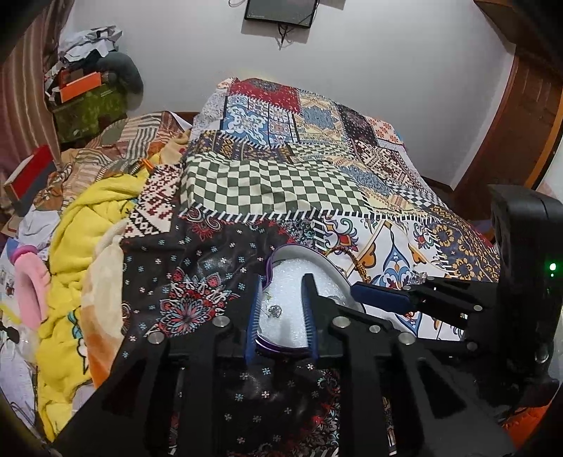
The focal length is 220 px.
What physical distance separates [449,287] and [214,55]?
1.548m

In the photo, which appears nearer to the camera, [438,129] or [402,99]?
[402,99]

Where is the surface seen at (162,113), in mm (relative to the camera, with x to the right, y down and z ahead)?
(-526, -496, 747)

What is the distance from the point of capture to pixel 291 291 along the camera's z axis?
0.182 m

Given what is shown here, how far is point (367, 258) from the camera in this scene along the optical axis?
0.239m

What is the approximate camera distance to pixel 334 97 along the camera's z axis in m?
1.287

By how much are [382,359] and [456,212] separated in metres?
2.381

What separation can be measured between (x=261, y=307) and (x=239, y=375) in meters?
0.060

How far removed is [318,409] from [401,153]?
0.813m

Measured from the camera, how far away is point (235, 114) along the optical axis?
19.43 inches

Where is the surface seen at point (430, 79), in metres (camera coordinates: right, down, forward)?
(1.132, -1.128, 1.071)

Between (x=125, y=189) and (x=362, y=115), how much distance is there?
0.833m

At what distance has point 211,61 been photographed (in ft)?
3.410

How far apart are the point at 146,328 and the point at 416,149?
2097mm

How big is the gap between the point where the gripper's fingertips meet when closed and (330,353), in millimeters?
66

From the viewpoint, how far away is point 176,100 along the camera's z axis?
1207mm

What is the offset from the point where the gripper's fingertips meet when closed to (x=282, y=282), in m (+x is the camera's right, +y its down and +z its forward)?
(0.000, 0.015, 0.058)

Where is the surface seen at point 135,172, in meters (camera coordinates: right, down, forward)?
(-0.487, -0.181, 0.582)

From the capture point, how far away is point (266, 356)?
152mm

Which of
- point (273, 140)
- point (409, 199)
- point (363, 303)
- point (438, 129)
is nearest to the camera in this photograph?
point (363, 303)

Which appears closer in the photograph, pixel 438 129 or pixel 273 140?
pixel 273 140

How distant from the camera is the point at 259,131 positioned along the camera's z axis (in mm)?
524

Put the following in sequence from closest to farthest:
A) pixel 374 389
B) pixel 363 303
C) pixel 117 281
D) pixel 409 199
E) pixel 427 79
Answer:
pixel 374 389, pixel 363 303, pixel 117 281, pixel 409 199, pixel 427 79

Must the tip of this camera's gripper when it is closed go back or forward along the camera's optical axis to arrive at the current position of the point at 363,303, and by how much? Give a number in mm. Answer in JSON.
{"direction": "forward", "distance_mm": 32}

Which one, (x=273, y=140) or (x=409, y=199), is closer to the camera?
(x=409, y=199)

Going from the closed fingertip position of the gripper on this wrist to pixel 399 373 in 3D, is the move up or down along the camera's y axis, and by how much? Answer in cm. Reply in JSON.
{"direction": "down", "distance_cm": 1.8}

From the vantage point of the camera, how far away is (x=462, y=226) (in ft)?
0.965
